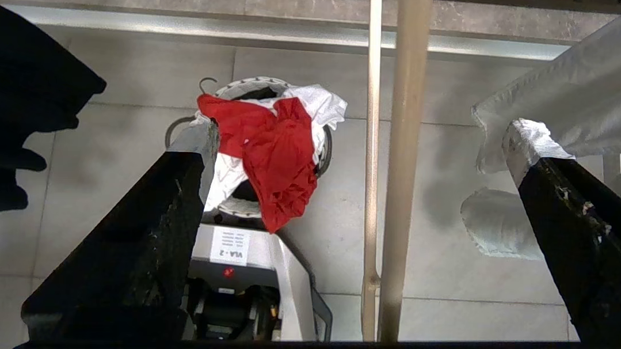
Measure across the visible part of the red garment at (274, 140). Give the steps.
True span ≈ 19.2 cm
Endpoints: (242, 160), (311, 119)
Span in pixels = √((311 - 242)² + (160 - 119)²) = 80 px
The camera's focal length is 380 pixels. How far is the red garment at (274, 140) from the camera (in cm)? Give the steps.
Distance = focal length × true span / span in pixels = 380 × 19.2 / 80 = 91.2 cm
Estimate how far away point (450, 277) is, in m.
1.25
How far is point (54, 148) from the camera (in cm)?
127.9
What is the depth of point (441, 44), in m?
1.23
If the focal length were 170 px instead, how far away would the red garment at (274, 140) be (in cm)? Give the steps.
Distance = focal length × true span / span in pixels = 170 × 19.2 / 80 = 40.8 cm
